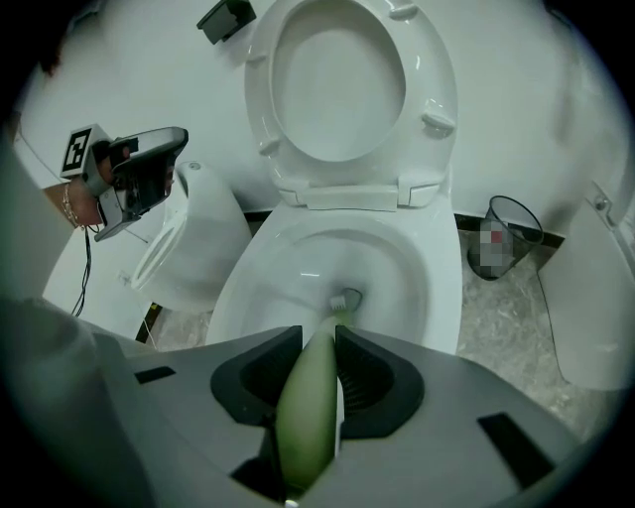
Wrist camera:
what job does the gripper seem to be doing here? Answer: it looks like it's cleaning the inside of a toilet with a brush.
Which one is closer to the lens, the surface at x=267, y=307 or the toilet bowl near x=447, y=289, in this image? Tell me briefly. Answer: The toilet bowl near x=447, y=289 is closer.
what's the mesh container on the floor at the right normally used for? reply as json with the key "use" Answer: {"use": "holding trash"}
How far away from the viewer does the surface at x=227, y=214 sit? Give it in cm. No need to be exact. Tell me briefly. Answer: Depth: 62 cm.
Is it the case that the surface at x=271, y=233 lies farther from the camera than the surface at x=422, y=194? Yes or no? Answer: yes
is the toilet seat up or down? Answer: the toilet seat is up.
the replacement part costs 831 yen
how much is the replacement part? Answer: the replacement part costs 831 yen.
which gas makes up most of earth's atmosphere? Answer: nitrogen
